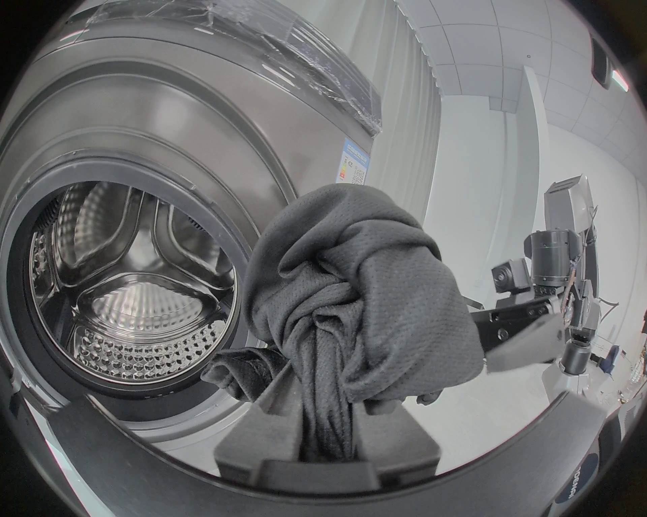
In camera coordinates, pixel 192,237 has a depth of 354 mm.
The estimated depth of pixel 437,135 from the camera is 1689 mm.
Pixel 358,169 sits 231 mm from the camera.
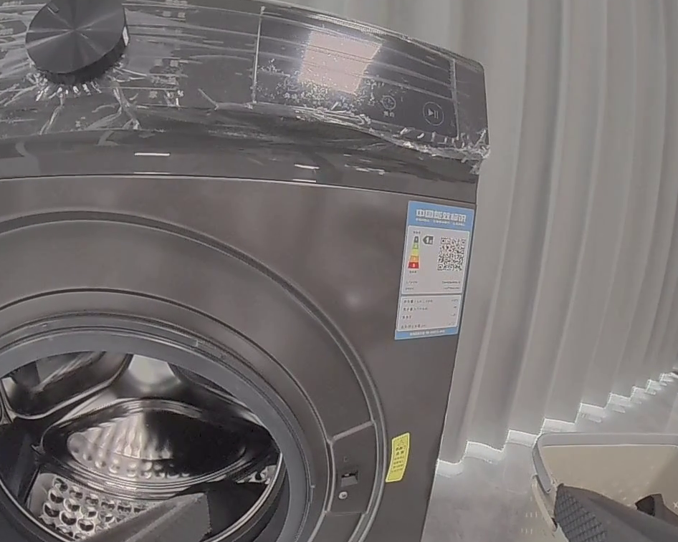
In camera coordinates, pixel 406,324 has a depth of 291 mm.
The estimated depth of pixel 126,257 from the camera is 219 mm.
Pixel 633,460 sits 533 mm from the camera.
